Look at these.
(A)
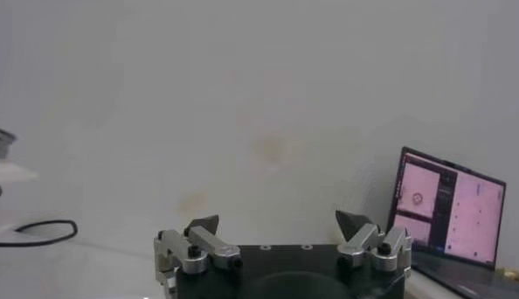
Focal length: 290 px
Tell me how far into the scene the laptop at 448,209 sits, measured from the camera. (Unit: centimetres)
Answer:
71.5 cm, roughly.
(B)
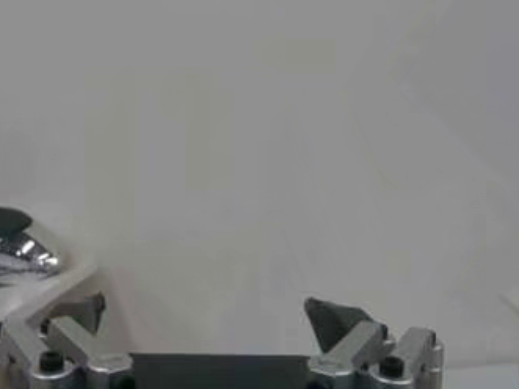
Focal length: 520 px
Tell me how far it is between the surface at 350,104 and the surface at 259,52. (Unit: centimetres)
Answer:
Straight line: 13.8 cm.
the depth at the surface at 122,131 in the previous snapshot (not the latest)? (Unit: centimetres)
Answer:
It's roughly 64.6 cm from the lens.
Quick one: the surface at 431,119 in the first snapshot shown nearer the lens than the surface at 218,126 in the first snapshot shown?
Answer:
no
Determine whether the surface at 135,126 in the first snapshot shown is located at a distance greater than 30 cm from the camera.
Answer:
yes
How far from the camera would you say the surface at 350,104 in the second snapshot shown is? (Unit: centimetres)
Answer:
The depth is 69.2 cm.
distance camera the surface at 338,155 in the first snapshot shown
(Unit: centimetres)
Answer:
About 74.5 cm from the camera.
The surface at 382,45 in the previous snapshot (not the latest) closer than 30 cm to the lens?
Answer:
no
